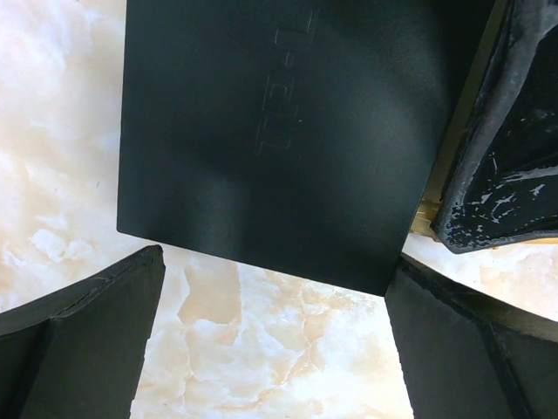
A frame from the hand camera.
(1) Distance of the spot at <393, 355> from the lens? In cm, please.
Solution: I'd say 17.2 cm.
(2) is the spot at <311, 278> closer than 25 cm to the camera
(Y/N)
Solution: Y
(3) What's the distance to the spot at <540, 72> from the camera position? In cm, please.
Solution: The depth is 7.3 cm.
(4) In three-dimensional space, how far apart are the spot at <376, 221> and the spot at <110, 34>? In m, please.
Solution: Roughly 0.115 m in a straight line.
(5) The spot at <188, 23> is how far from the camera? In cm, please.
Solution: 10.4 cm.
